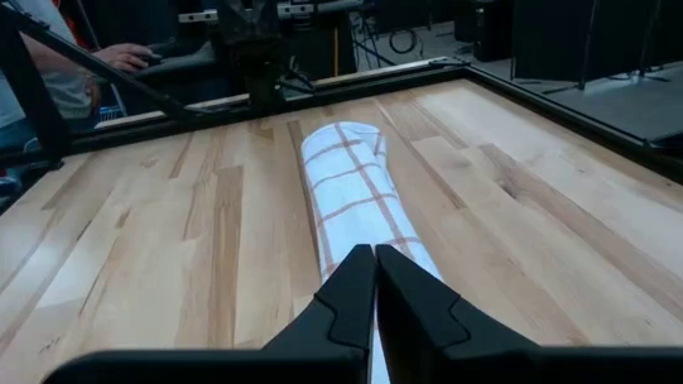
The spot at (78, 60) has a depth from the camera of 64.0 centimeters.
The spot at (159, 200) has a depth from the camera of 50.1 centimeters.
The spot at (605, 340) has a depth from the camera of 25.0 centimeters.
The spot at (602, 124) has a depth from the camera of 48.2 centimeters.
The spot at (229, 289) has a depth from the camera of 33.8 centimeters.
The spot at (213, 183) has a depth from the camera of 51.9 centimeters.
